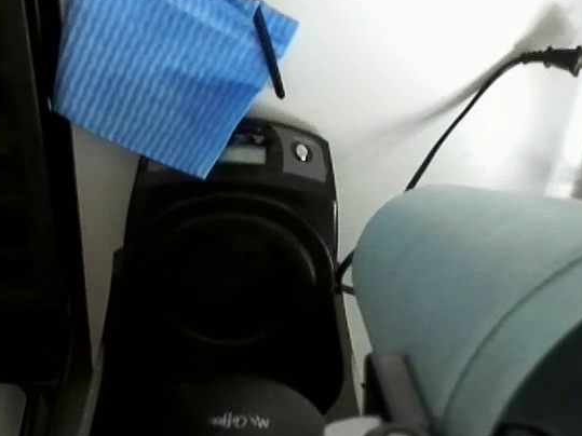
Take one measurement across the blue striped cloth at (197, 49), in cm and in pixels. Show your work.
True size ≈ 15.0 cm
Endpoints: (62, 31), (281, 61)
Size in the image = √((281 - 62)² + (61 - 31)²) = 221 px
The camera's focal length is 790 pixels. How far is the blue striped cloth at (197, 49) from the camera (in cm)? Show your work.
Depth = focal length · true size / size in the image = 790 · 15.0 / 221 = 53.6 cm
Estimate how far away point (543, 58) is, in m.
0.56
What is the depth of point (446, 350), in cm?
14.7
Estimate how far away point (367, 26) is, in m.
0.56
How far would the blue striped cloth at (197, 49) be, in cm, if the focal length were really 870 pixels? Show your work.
Depth = focal length · true size / size in the image = 870 · 15.0 / 221 = 59.0 cm
